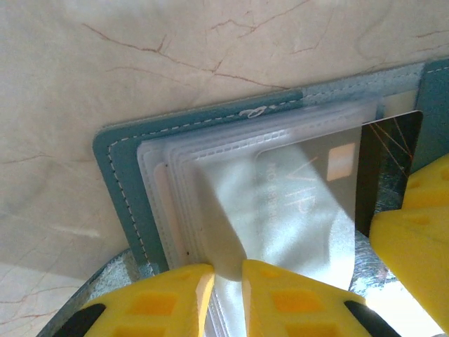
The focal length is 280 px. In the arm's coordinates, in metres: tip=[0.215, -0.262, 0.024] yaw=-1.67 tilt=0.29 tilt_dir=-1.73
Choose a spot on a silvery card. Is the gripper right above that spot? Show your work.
Silvery card: pixel (302, 203)
Going straight down, the gripper lands at: (222, 273)
Error right in the image ≈ 0.026 m
Error up in the image ≈ 0.025 m
Image right, in the arm's axes = (cos(yaw), sin(yaw)) = (cos(-1.67), sin(-1.67)) = (-0.099, -0.995)
Image up, in the arm's axes = (-sin(yaw), cos(yaw)) = (0.995, -0.099)
Move = error right × image right + error up × image up = 0.026 × (-0.099, -0.995) + 0.025 × (0.995, -0.099) = (0.022, -0.028) m
New position = tip + move = (0.215, -0.262) + (0.022, -0.028) = (0.237, -0.290) m
Distance to move = √(0.022² + (-0.028)²) = 0.036 m
Lined up (within 0.02 m)? 0.036 ≥ 0.02, so no
